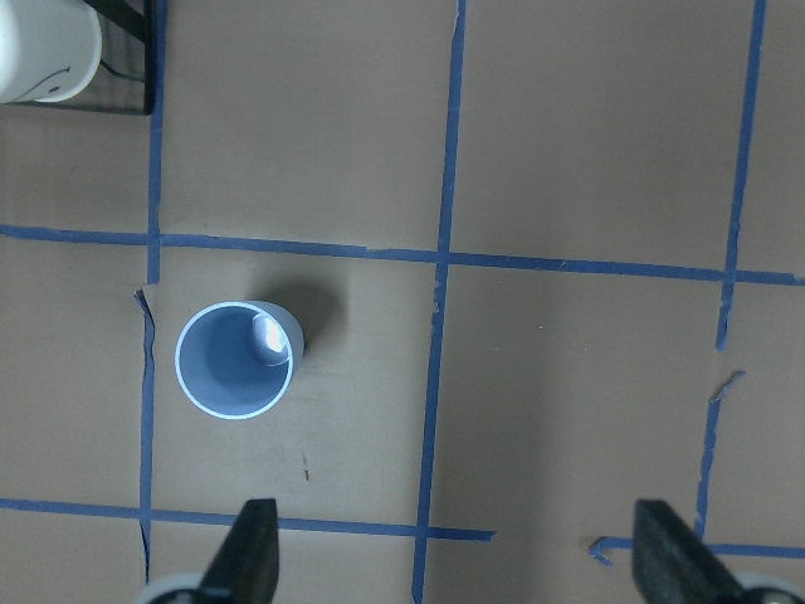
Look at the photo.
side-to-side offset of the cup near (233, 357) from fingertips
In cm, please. Maybe 14.7 centimeters left.
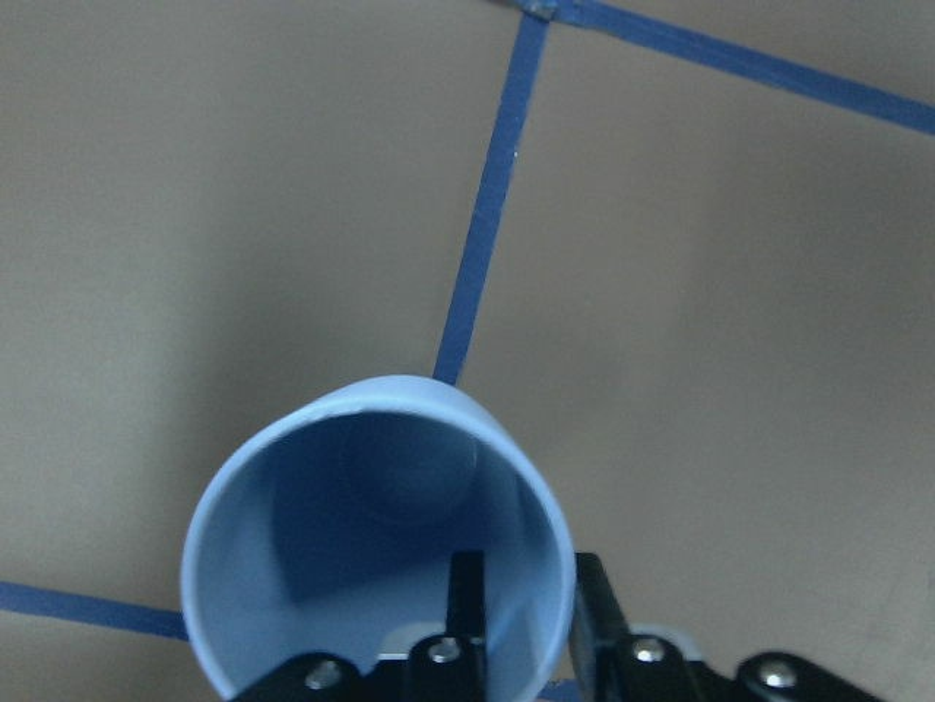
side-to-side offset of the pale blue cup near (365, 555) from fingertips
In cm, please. Maybe 4.7 centimeters left.
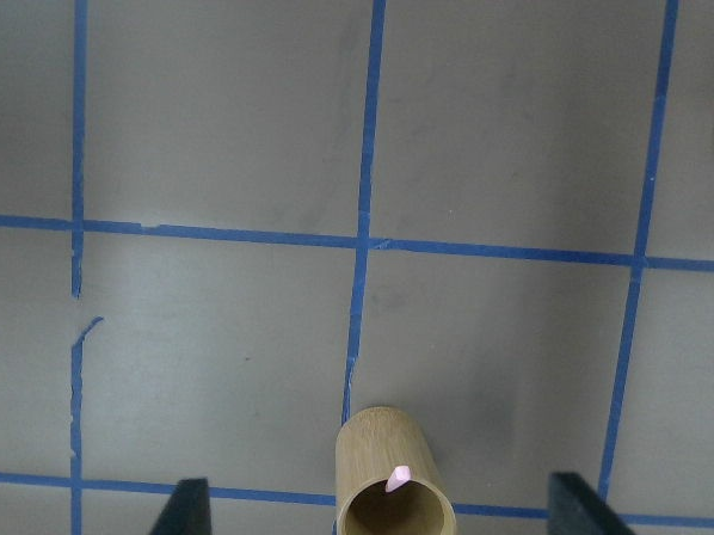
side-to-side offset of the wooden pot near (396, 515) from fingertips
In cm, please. Maybe 3.8 centimeters right.
